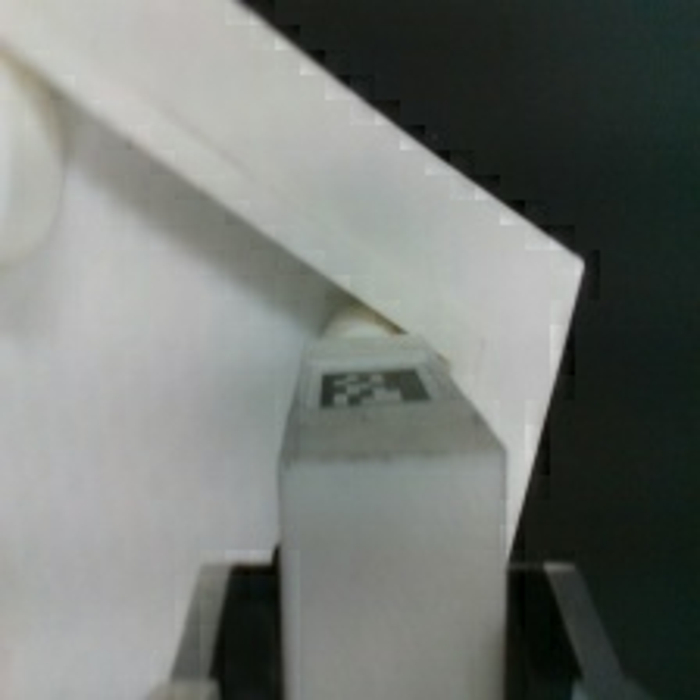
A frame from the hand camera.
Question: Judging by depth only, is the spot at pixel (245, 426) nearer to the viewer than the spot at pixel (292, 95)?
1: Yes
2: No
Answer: 2

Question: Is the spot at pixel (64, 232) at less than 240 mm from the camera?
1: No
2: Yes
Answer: 2

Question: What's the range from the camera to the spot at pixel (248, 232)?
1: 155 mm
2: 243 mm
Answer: 1

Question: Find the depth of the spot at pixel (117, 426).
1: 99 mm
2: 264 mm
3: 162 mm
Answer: 3

